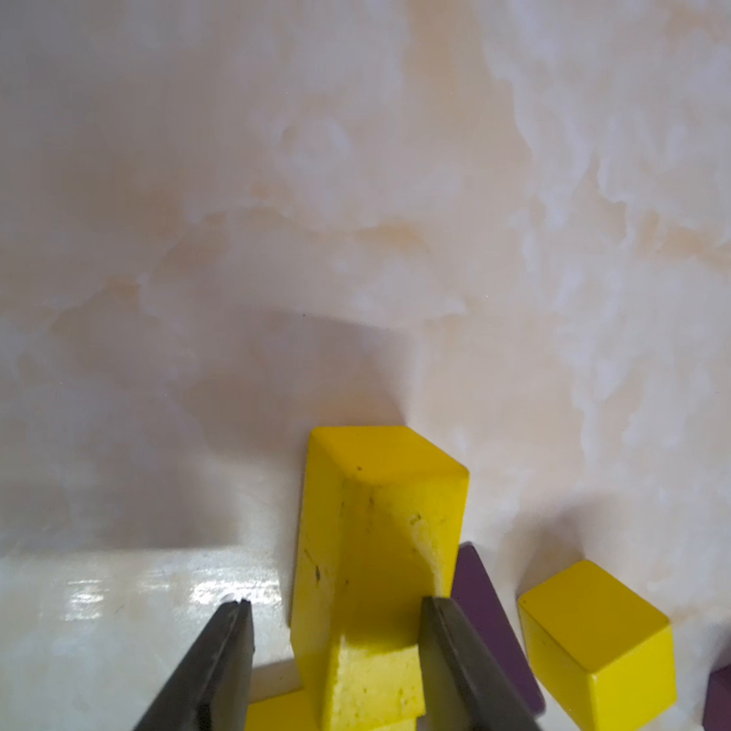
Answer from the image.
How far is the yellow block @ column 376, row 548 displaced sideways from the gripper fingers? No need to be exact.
right by 9 mm
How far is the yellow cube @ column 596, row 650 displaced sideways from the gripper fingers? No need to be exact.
right by 74 mm
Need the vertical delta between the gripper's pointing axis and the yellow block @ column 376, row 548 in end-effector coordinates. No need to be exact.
up by 18 mm
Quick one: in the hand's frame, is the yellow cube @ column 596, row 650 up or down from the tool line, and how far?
down by 31 mm
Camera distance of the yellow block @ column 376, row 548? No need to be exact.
roughly 90 mm
